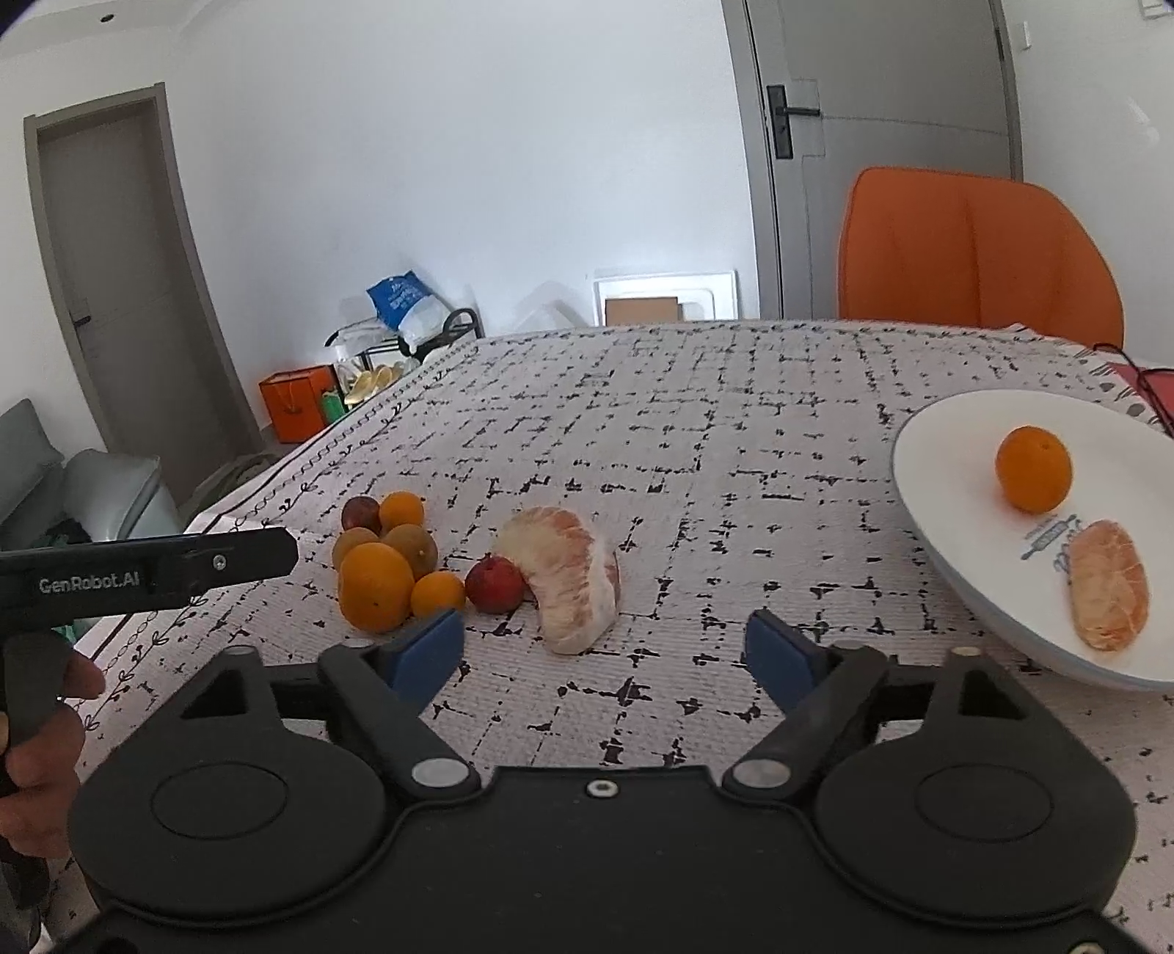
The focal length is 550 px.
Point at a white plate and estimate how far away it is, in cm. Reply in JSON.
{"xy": [925, 456], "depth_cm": 22.1}
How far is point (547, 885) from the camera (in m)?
0.041
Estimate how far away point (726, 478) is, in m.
0.284
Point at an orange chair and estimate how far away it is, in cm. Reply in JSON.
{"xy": [976, 250], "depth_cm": 60.5}
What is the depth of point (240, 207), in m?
1.883
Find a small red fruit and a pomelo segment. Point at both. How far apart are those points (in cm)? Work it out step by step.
Small red fruit: at (496, 584), depth: about 22.3 cm
Pomelo segment: at (566, 580), depth: about 21.8 cm
Gap across the image: about 3.0 cm
Depth gap = 22.3 - 21.8 = 0.5 cm
Total distance = sqrt(gap across the image^2 + depth gap^2) = sqrt(3.0^2 + 0.5^2) = 3.0 cm
